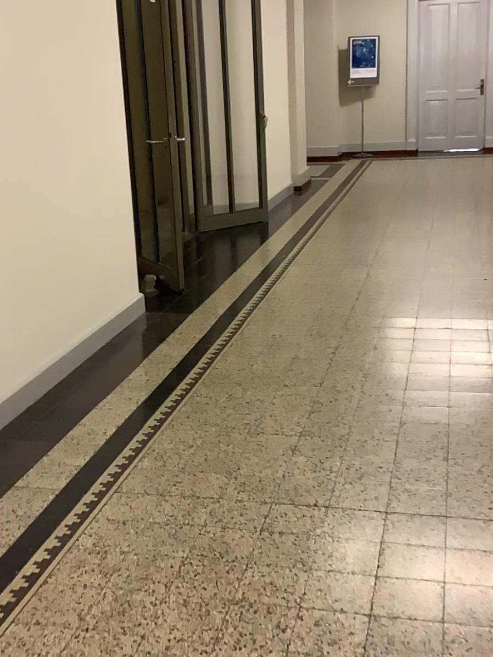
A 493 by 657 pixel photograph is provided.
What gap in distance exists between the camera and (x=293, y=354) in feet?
15.8

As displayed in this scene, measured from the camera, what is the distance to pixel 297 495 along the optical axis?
128 inches

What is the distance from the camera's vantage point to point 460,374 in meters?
4.37

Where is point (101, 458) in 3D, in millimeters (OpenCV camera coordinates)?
(-593, 530, 3648)

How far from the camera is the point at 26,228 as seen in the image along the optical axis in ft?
13.8

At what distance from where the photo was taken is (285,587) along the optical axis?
268cm

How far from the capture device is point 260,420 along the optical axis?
397cm

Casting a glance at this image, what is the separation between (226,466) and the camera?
3.52 meters

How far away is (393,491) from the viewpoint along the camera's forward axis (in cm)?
325

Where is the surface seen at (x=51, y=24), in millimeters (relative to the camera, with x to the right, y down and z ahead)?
(-973, -1518, 4388)

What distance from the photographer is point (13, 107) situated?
403 centimetres

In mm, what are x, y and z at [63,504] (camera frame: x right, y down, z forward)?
(-666, 640, 3257)

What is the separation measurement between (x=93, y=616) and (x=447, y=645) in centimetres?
99
